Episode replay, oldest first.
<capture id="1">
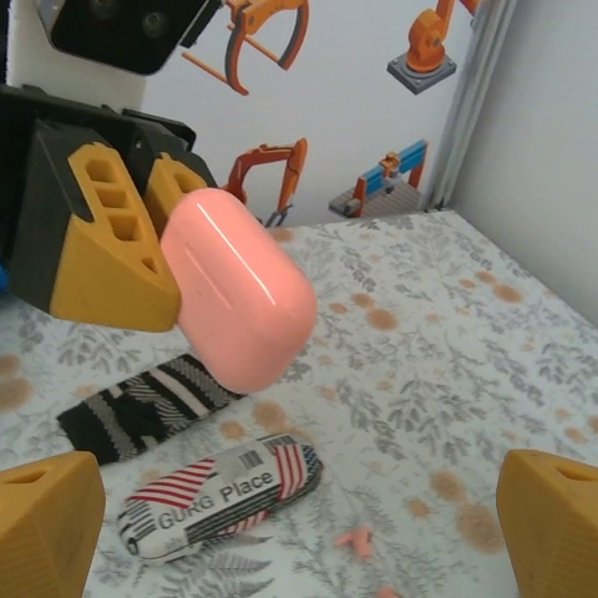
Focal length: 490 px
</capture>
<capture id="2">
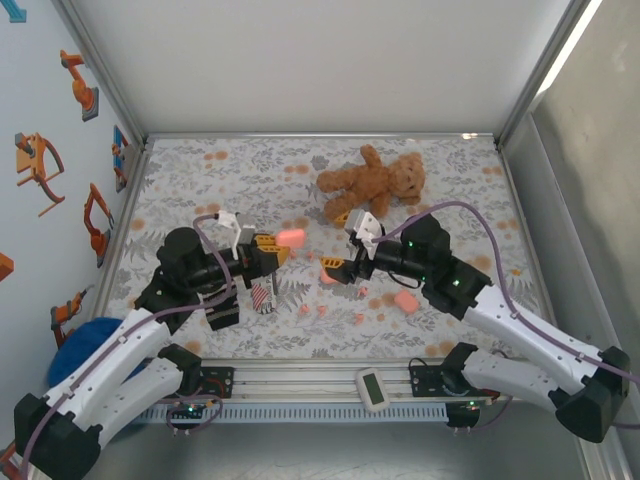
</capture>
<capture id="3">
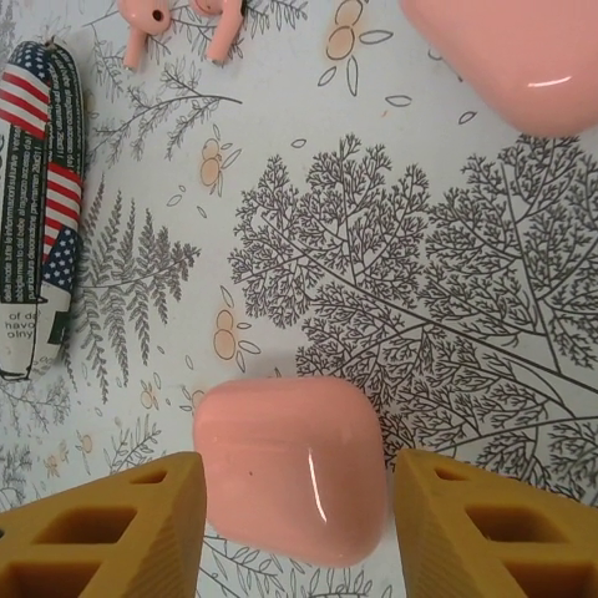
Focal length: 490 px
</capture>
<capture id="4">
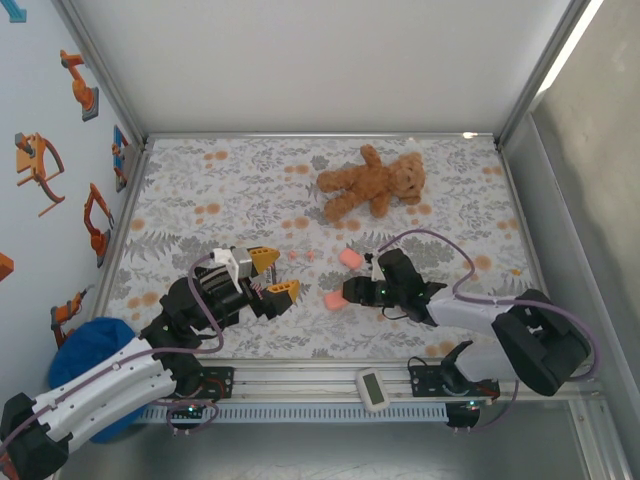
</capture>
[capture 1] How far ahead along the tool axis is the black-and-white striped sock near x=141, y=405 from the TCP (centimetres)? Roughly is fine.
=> around 29 cm
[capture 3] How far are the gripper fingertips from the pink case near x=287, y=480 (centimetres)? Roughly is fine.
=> around 2 cm
